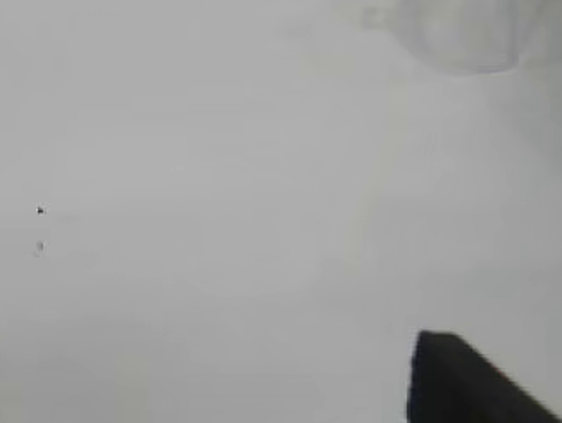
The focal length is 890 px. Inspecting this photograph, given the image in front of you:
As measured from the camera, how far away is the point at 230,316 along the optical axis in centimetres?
37.8

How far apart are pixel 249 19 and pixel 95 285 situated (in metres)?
0.176

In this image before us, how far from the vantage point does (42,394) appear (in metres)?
0.357

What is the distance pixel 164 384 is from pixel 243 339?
0.038m

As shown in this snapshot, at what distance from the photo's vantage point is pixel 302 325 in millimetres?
376

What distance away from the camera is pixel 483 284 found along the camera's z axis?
0.389m

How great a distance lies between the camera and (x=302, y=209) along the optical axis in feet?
1.343

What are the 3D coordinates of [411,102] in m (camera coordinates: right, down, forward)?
(0.064, -0.054, 0.446)

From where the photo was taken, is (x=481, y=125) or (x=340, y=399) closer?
(x=340, y=399)

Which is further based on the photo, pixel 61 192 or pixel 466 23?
pixel 466 23

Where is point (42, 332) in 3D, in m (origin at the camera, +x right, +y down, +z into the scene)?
(-0.102, 0.051, 0.373)

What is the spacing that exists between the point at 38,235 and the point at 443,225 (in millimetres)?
183

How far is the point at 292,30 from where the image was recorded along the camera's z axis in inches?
18.62

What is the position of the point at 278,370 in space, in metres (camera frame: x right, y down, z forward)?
(-0.001, 0.064, 0.365)

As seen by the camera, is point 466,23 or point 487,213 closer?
point 487,213

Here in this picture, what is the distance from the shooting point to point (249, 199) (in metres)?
0.412

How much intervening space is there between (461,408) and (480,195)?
0.319 meters

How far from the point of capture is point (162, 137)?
432 millimetres

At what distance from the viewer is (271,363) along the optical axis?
0.367m

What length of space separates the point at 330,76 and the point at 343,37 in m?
0.029

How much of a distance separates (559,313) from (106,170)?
210 millimetres
